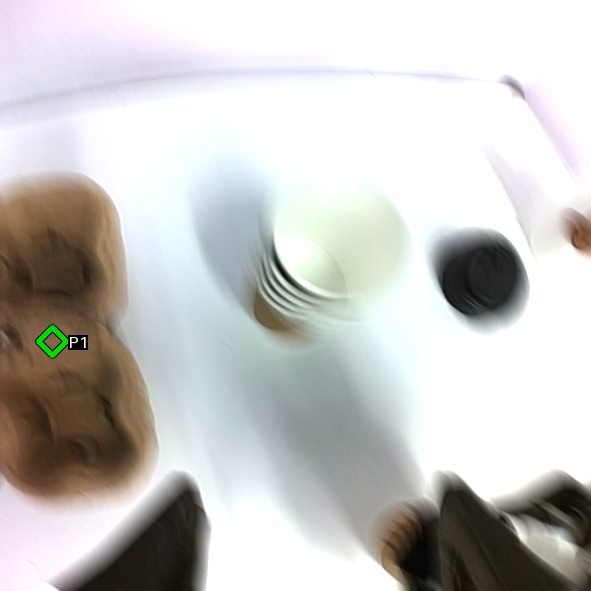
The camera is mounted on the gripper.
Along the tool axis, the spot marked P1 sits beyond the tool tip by 12.2 cm.
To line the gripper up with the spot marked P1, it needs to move 16.4 cm left.
